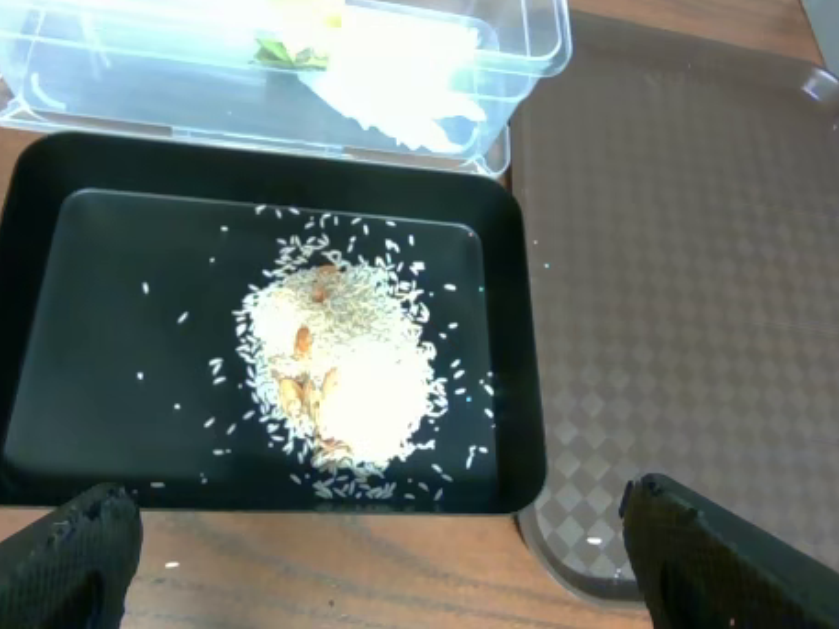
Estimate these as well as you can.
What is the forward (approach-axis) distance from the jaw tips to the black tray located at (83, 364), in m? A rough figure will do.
For the fingertips to be even with the black tray located at (83, 364), the arm must advance 0.19 m.
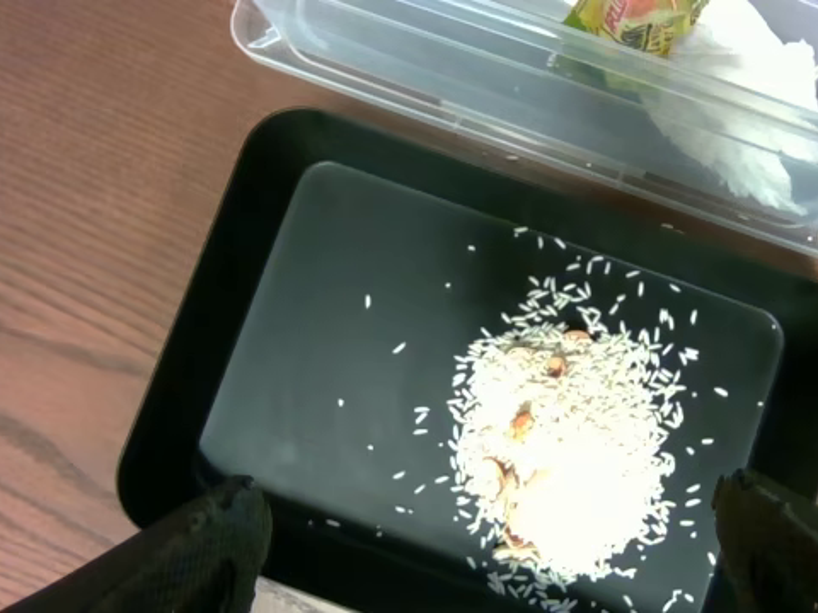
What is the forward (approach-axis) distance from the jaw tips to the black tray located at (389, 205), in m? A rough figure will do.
For the fingertips to be even with the black tray located at (389, 205), the arm must advance 0.19 m.
